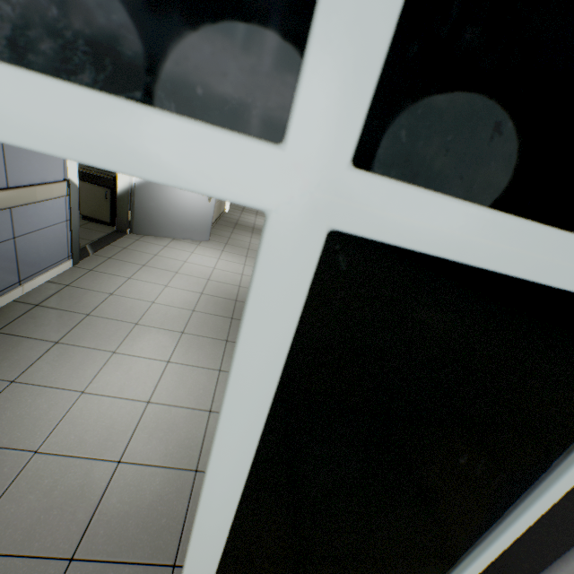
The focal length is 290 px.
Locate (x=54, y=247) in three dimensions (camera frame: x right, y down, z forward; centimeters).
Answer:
(-281, -47, 347)

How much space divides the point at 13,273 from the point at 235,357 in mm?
3728

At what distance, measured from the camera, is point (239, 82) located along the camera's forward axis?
30 cm

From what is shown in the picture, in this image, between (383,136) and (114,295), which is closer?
(383,136)

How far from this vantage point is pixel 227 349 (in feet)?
10.5

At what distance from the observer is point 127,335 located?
2.96m

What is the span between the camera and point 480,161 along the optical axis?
340mm

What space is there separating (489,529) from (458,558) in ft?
0.47

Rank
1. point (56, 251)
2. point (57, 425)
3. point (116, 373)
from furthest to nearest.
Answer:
point (56, 251) > point (116, 373) > point (57, 425)

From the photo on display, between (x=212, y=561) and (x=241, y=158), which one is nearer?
(x=241, y=158)

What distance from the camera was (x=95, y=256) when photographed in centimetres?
429

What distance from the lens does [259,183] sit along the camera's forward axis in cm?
31

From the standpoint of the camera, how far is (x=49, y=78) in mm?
266

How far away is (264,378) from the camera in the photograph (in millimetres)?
427

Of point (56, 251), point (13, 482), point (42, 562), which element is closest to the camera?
point (42, 562)

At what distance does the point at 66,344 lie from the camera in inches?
104

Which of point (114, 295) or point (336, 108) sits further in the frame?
point (114, 295)

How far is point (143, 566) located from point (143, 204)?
5128 mm

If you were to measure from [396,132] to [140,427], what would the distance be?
8.19ft

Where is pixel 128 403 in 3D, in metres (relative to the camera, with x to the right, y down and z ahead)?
(-1.26, 0.92, 2.29)

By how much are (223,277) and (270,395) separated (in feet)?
14.8

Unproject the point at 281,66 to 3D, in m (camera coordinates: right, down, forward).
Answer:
(-0.01, -0.22, 0.29)

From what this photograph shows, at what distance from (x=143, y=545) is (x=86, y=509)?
1.29ft
